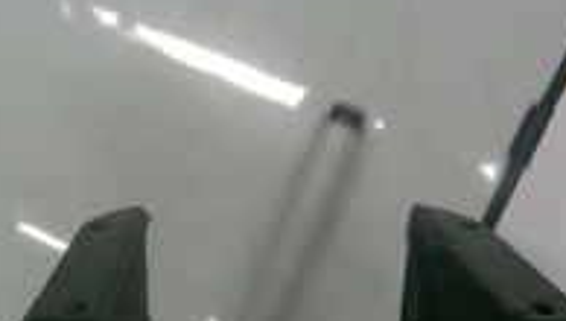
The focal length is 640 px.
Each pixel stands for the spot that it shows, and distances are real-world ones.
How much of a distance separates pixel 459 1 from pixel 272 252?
2.76 inches

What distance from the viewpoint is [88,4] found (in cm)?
16.3

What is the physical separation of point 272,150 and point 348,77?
24 mm

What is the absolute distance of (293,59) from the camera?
154 millimetres

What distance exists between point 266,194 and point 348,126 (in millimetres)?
24

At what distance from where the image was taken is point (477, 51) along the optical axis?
5.82 inches

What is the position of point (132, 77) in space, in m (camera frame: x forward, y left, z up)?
(0.159, 0.038, 0.021)

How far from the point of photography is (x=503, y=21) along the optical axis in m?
0.148

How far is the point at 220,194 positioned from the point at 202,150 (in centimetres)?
1.2

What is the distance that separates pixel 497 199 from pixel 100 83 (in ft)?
0.325

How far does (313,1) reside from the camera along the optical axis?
154mm

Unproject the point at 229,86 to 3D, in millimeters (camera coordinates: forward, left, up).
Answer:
(155, 13, 18)

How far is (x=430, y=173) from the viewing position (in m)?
0.147

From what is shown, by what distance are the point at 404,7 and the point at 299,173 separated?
0.145 ft

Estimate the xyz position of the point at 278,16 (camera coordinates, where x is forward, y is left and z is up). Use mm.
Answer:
(155, 1, 34)

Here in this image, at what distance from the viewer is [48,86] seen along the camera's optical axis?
16.3 centimetres

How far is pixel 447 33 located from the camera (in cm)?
14.9

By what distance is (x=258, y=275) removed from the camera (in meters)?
0.150
